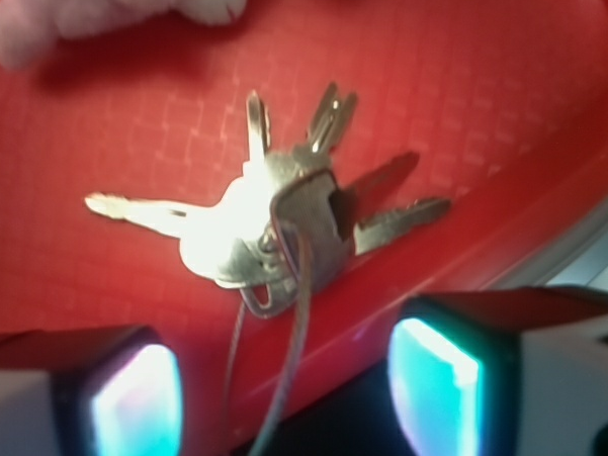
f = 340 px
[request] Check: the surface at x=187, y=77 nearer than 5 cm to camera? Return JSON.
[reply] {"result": false}
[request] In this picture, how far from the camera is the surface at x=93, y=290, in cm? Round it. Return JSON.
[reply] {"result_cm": 9}
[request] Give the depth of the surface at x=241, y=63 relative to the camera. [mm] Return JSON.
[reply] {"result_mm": 92}
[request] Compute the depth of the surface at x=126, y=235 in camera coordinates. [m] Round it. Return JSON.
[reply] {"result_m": 0.09}
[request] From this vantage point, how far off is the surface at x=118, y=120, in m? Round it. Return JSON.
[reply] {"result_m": 0.09}
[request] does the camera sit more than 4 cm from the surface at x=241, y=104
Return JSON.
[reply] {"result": true}
